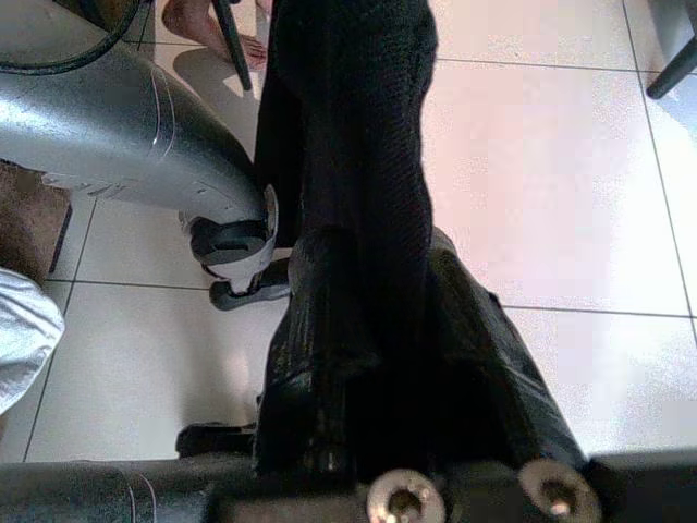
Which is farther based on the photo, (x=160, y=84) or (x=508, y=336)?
(x=160, y=84)

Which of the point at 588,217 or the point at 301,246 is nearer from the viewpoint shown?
the point at 301,246

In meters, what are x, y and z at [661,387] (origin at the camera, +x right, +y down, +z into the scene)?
(0.511, 0.213, 0.695)

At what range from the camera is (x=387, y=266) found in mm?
63

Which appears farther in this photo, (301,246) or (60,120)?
(60,120)

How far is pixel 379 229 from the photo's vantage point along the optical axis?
2.48 inches

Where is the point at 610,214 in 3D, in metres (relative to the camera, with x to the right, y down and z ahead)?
(0.502, -0.085, 0.819)

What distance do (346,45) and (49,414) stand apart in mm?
861

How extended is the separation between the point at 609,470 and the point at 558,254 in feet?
2.69

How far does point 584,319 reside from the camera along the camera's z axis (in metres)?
0.74

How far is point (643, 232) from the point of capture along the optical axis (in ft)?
2.63

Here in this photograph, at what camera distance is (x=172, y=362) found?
2.389ft

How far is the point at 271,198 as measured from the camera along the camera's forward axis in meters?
0.42

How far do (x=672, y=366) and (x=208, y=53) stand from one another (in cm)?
109.1

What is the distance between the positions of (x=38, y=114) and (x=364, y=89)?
229 mm

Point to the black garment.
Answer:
(349, 131)

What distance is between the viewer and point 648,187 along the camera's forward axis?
2.744 feet

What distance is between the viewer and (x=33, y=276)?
0.73 meters
